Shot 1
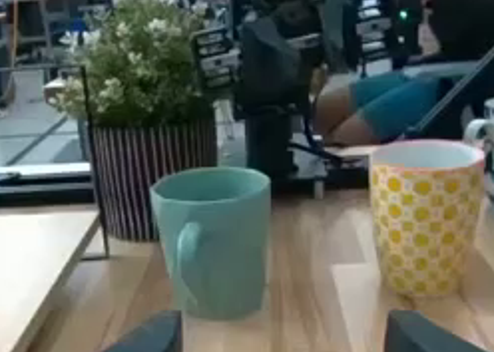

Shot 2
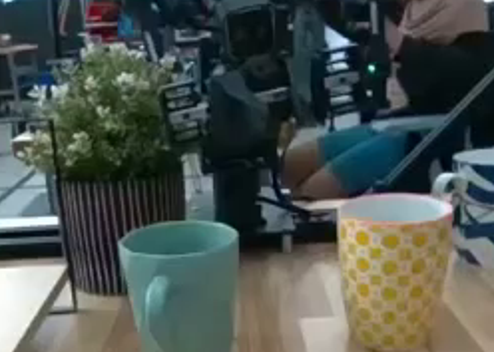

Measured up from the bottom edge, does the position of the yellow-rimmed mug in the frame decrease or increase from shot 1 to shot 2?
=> decrease
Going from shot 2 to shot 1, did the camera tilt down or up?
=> down
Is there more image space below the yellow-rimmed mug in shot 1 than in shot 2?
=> yes
